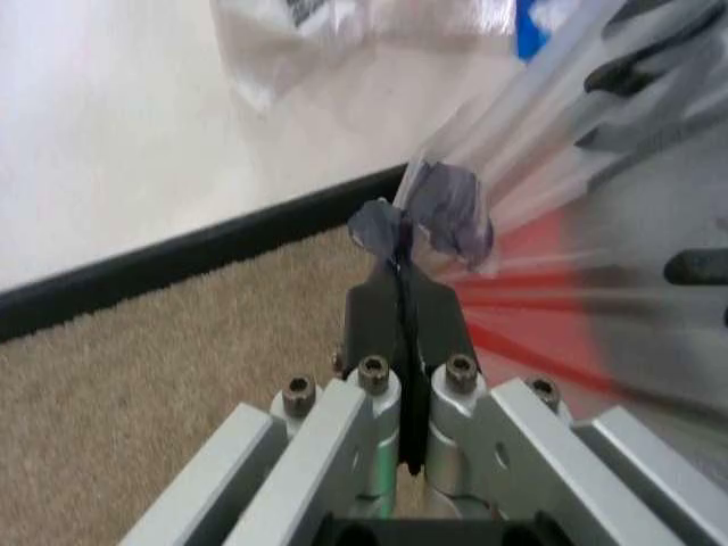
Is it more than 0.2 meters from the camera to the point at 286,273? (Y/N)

Y

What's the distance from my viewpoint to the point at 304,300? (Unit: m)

0.431 meters from the camera.

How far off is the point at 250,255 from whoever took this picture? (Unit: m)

Around 0.443 meters.

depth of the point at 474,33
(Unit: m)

0.345 meters.

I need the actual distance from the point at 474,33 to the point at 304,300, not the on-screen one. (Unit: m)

My estimate is 0.272 meters.

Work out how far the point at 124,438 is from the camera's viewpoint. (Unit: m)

Estimated at 0.349 meters.

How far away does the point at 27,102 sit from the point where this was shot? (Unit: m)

Somewhere near 0.261 meters.

